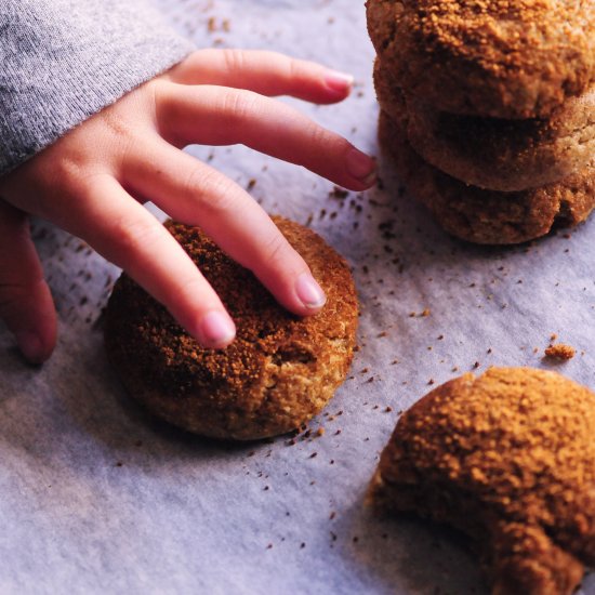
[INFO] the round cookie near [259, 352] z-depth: 0.303 meters.
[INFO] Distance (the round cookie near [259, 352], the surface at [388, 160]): 0.080 meters.
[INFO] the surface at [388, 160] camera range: 0.349 meters.
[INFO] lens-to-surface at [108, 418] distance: 0.320 meters.
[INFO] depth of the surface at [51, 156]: 0.308 meters.
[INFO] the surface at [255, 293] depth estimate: 0.308 meters.
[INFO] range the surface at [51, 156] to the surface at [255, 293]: 0.064 meters.
